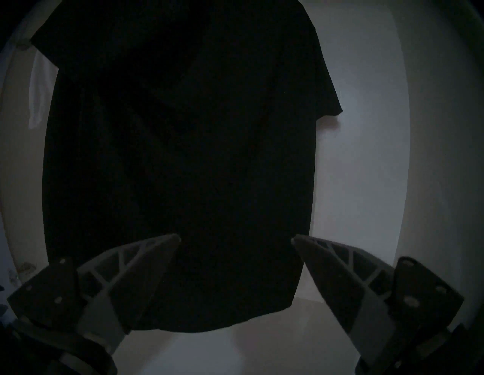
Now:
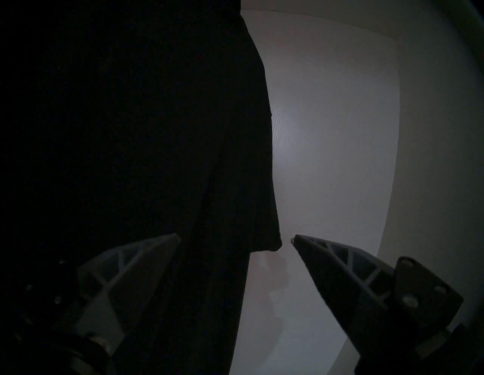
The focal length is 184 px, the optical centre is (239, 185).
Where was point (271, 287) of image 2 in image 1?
[326, 158]
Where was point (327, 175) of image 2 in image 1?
[353, 68]
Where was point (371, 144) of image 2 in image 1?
[378, 44]
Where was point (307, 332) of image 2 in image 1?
[363, 198]
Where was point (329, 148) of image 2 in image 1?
[350, 51]
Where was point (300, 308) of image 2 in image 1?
[353, 174]
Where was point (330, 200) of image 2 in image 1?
[359, 84]
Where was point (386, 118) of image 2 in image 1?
[384, 27]
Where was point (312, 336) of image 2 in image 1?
[368, 202]
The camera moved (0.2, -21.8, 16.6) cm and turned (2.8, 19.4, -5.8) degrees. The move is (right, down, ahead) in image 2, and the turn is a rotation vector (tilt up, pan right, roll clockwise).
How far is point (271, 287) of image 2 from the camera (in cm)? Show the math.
Match in image 1: (326, 158)
Lens distortion: too large to triangulate
Depth by eye ≈ 32.5 cm
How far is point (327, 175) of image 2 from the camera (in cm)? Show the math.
Match in image 1: (353, 68)
Lens distortion: too large to triangulate
Depth by eye ≈ 30.2 cm
